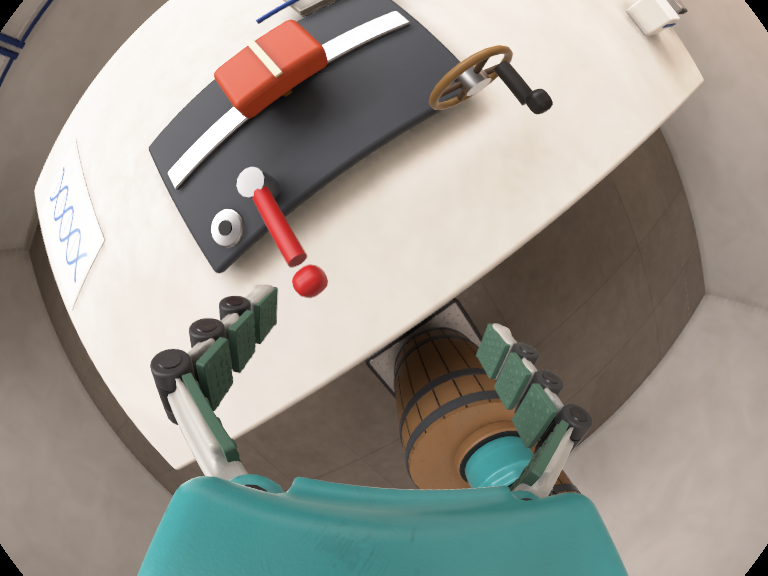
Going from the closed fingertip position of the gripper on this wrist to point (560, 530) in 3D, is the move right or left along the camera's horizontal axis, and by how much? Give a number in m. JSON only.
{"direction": "right", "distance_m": 0.032}

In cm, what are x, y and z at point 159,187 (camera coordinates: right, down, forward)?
(-39.6, -17.7, 35.6)

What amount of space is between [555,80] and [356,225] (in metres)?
0.461

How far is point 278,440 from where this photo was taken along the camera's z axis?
4.586 feet

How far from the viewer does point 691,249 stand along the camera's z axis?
1274 mm

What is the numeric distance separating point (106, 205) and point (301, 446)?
1530 millimetres

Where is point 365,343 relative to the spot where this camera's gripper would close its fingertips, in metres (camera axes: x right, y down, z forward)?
(-0.027, 0.063, 0.262)

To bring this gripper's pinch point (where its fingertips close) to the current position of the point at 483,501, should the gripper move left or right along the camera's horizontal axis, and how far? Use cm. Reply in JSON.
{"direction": "right", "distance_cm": 2.0}

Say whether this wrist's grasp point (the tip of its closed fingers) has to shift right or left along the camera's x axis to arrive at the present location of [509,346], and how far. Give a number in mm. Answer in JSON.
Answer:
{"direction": "right", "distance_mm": 63}

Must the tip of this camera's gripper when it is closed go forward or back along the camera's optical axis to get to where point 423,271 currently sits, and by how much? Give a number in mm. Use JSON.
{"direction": "forward", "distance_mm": 246}

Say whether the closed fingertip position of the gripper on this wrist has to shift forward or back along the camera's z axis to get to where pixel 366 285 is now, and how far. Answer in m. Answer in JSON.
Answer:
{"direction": "forward", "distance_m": 0.247}

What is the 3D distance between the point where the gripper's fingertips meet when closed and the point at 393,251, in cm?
25.1

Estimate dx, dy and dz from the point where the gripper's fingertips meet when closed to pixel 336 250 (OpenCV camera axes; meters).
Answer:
(-0.066, -0.073, 0.238)

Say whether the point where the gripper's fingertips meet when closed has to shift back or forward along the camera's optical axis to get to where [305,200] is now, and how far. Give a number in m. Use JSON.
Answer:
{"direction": "forward", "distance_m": 0.203}

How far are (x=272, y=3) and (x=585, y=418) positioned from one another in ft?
2.279

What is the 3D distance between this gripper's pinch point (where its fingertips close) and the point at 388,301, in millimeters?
252

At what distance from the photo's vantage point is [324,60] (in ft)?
0.846

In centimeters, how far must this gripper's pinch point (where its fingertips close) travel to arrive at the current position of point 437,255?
26.3

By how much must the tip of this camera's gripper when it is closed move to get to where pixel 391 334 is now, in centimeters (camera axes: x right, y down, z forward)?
(1.2, 4.9, 26.1)

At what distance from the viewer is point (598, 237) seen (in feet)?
4.079
